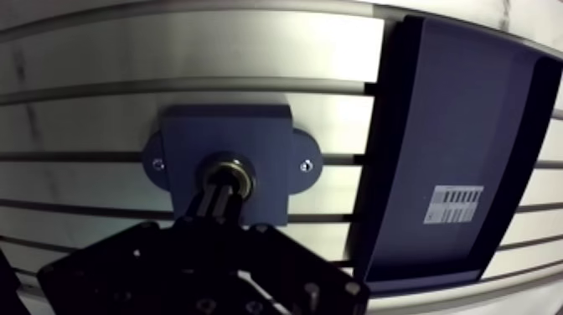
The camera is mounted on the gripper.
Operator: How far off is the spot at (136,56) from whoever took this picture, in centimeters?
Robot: I'd estimate 18cm.
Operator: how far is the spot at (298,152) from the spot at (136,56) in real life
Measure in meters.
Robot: Looks like 0.12m.
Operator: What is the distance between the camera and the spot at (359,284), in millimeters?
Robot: Its depth is about 98mm.
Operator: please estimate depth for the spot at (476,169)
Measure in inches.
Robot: Depth: 8in.
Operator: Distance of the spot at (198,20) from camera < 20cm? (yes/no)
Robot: Yes
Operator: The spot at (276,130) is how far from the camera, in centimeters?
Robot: Its depth is about 18cm.
